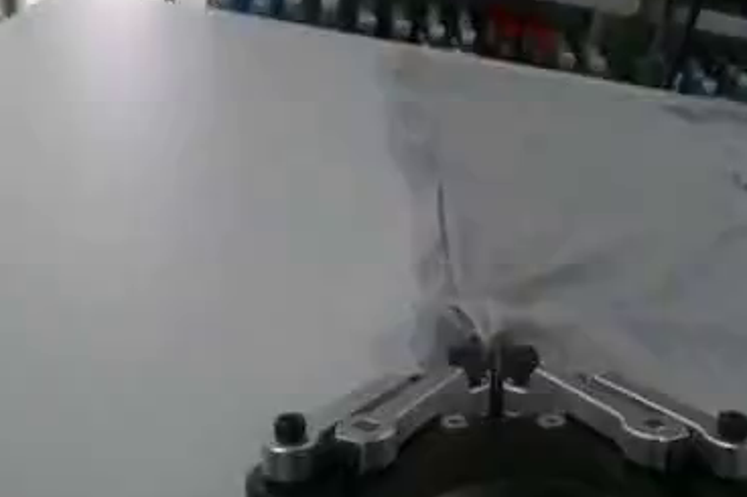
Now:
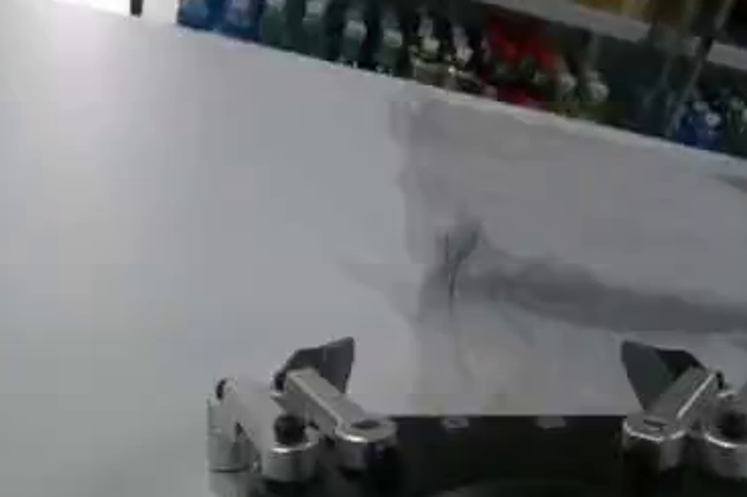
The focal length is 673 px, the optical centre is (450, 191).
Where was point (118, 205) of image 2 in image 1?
[168, 128]
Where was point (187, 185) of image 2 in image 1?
[218, 116]
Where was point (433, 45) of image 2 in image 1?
[439, 30]
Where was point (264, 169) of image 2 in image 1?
[277, 105]
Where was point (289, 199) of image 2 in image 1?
[296, 125]
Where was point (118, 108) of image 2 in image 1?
[163, 67]
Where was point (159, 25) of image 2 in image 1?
[191, 8]
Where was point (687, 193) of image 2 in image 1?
[635, 121]
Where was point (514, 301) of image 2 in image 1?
[470, 189]
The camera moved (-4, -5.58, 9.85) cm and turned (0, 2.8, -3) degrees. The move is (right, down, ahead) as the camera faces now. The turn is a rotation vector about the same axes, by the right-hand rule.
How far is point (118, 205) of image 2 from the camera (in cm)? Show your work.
In image 1: (168, 128)
Lens distortion: small
Corrected for the turn = (168, 128) rotated by (0, -2.8, 3) degrees = (132, 111)
Parallax in y = 111 − 205 = -94 px
Pixels from centre = 111 − 191 = -80 px
Depth = (focal length × move down − pixels from centre × move ahead) / parallax = (673 × (-5.58) − (-80) × 9.85) / (-94) = (-3755.34 − (-788)) / (-94) = -2967.34 / (-94) = 31.6 cm
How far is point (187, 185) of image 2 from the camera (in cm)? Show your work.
In image 1: (218, 116)
Lens distortion: small
Corrected for the turn = (218, 116) rotated by (0, -2.8, 3) degrees = (185, 102)
Parallax in y = 102 − 185 = -83 px
Pixels from centre = 102 − 191 = -89 px
Depth = (focal length × move down − pixels from centre × move ahead) / parallax = (673 × (-5.58) − (-89) × 9.85) / (-83) = (-3755.34 − (-876.65)) / (-83) = -2878.69 / (-83) = 34.7 cm
